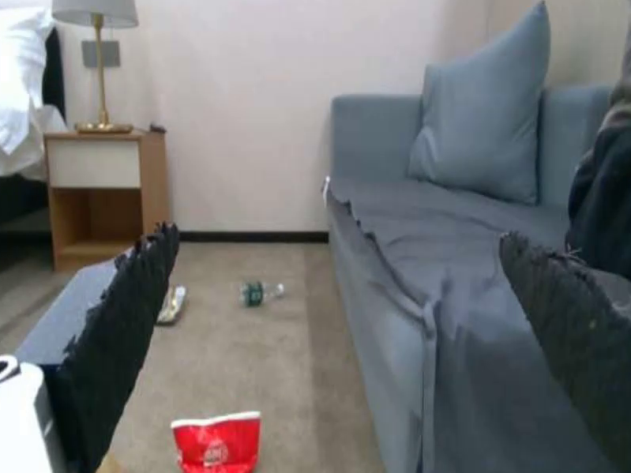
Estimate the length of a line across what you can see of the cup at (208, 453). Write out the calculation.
Actual size ≈ 15.3 cm
Opposite edges: (177, 457), (259, 447)
Size in the image = √((259 − 177)² + (457 − 447)²) = 83 px
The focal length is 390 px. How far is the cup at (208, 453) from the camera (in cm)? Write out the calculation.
Depth = focal length × actual size ÷ size in the image = 390 × 15.3 ÷ 83 = 71.9 cm
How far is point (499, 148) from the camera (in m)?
1.31
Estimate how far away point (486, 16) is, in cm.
191.2
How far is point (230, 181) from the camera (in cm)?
200.4
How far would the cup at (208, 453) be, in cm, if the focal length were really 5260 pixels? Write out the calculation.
Depth = focal length × actual size ÷ size in the image = 5260 × 15.3 ÷ 83 = 969.6 cm
